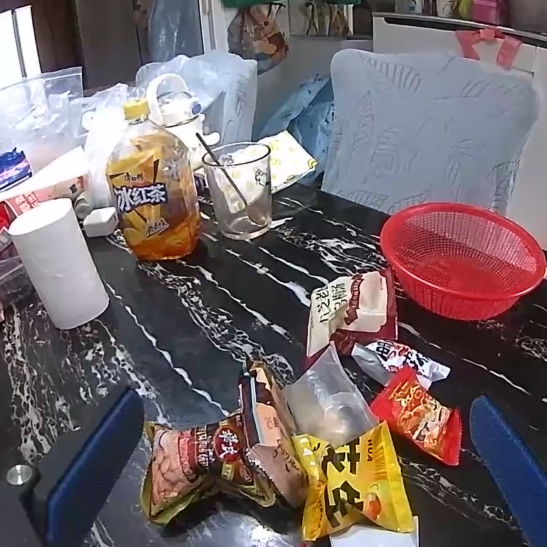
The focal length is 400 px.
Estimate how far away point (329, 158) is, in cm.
84.4
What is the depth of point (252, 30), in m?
1.840
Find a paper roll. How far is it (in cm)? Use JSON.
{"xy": [48, 238], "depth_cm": 32.9}
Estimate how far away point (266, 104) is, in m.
2.199
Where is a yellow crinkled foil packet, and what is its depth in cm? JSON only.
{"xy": [356, 482], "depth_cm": 21.0}
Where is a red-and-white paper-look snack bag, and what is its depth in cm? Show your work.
Location: (353, 310)
Opposite edges: (308, 326), (395, 300)
Size in the image = √((395 − 308)² + (326 − 300)²) = 91 px
Physical size ≈ 8.0 cm
Distance from the camera = focal length × physical size / size in the image = 400 × 8.0 / 91 = 35.2 cm
